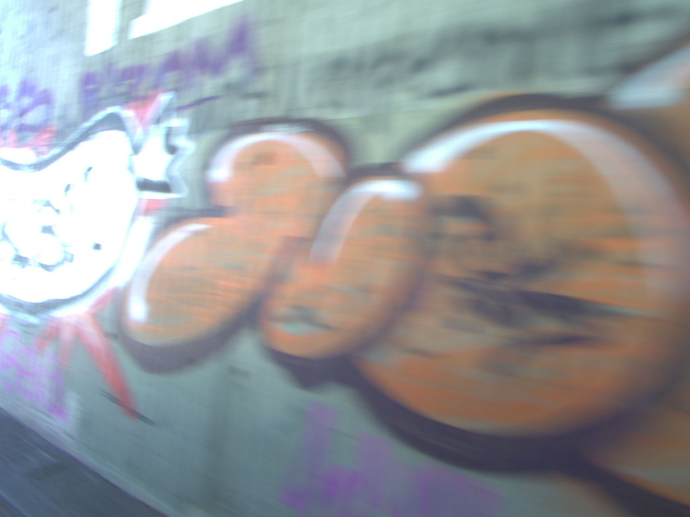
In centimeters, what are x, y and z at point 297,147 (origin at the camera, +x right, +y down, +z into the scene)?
(-22, -48, 195)

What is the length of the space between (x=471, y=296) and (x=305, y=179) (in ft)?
2.89

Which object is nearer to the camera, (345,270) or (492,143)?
(492,143)

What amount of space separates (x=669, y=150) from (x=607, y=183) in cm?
23

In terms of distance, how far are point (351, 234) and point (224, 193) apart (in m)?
0.76

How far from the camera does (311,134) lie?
190 centimetres

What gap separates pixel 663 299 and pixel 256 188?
1.62 meters

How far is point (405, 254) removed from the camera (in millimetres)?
1665

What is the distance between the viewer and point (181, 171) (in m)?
2.35

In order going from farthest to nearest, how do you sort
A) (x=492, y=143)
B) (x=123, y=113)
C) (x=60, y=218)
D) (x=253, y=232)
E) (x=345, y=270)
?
(x=60, y=218), (x=123, y=113), (x=253, y=232), (x=345, y=270), (x=492, y=143)

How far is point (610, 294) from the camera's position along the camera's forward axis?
125 cm

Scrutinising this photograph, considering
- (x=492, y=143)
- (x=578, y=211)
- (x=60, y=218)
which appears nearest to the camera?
(x=578, y=211)

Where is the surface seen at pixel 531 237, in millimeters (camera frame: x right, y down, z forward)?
(577, -62, 1334)

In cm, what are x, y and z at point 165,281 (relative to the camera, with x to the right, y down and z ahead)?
(-100, 12, 234)

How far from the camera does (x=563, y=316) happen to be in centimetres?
137

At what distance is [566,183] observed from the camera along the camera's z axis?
55.3 inches

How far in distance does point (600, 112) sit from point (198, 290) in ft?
6.11

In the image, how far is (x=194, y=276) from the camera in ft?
7.31

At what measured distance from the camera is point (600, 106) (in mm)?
1208

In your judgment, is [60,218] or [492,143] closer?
[492,143]

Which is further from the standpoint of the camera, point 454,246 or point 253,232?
point 253,232

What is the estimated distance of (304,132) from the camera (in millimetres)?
1951

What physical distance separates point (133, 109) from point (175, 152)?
20.4 inches
